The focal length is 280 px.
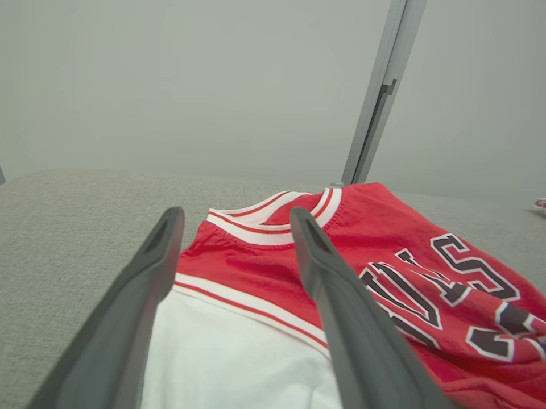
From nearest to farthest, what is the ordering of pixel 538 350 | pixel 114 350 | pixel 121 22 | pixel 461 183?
pixel 114 350 → pixel 538 350 → pixel 121 22 → pixel 461 183

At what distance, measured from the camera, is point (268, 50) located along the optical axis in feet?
1.920

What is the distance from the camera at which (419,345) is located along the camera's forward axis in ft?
0.636

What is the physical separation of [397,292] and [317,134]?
52.4cm

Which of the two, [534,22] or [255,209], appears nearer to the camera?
[255,209]

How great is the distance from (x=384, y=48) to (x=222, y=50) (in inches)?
13.44

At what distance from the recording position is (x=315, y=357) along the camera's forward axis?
188 millimetres

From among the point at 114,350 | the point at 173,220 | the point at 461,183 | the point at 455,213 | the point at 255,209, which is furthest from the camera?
the point at 461,183

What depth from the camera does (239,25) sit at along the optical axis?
0.558 metres

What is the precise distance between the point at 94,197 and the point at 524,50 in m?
0.869

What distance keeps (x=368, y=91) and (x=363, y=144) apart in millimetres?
136

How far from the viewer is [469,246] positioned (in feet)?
0.817

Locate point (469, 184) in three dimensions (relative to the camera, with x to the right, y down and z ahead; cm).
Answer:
(51.4, -5.3, 77.7)

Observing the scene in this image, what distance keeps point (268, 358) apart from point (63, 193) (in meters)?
0.325

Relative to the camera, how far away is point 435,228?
26.3cm

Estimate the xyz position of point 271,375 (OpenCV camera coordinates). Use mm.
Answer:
(-1, 106, 174)

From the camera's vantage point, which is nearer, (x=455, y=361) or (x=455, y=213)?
(x=455, y=361)

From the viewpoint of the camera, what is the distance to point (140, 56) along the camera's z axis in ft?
1.880

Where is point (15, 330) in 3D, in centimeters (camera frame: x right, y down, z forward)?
(-17.8, 8.8, 17.2)

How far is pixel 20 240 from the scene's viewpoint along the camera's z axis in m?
0.244

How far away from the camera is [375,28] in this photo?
0.577 metres

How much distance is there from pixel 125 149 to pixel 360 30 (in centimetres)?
60.6

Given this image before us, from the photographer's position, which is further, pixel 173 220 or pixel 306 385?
pixel 306 385
